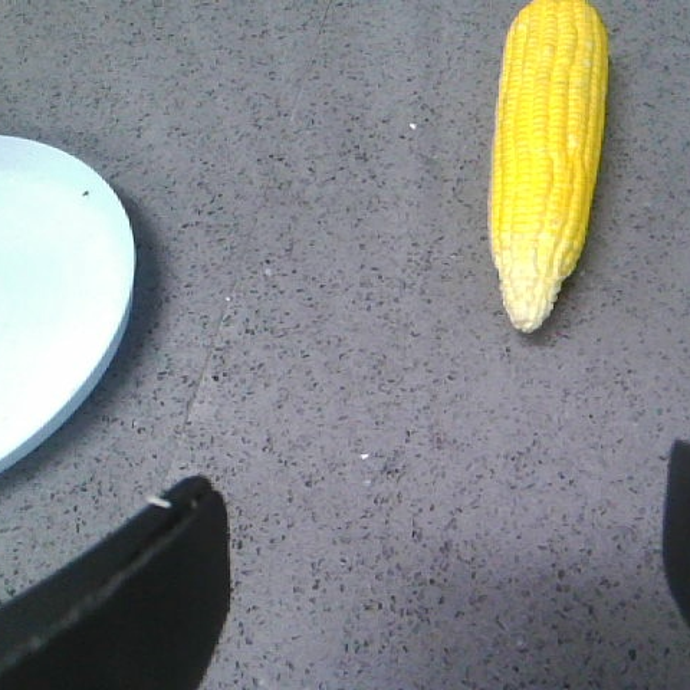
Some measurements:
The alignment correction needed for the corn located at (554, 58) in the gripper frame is 49 millimeters right and 72 millimeters up.
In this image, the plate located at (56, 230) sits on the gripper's left.
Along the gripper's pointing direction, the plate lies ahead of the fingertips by 222 millimeters.
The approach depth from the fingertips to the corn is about 251 millimeters.
